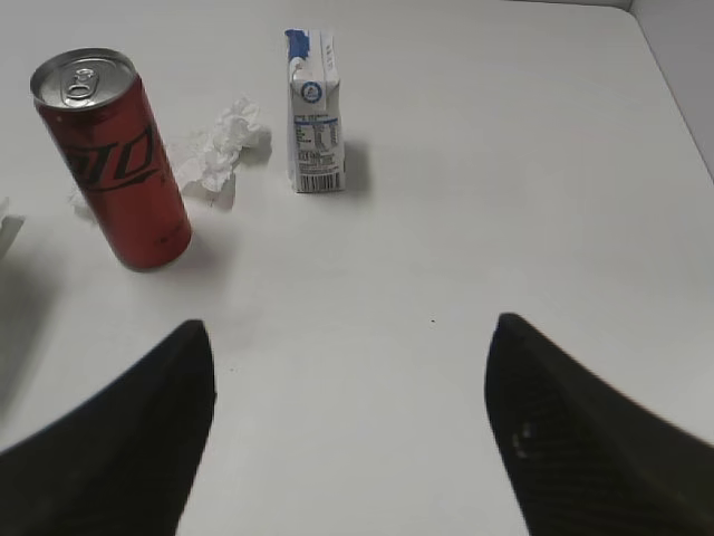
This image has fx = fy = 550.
How much should the claw move across and up or down to aim at the can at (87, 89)?
a: right 5.2 in / down 1.2 in b: left 5.2 in / down 1.2 in c: right 5.2 in / up 1.2 in d: left 5.2 in / up 1.2 in

d

Moving forward 4 in along where it's aimed, does the hand stay short of the can?
a: Yes b: No

a

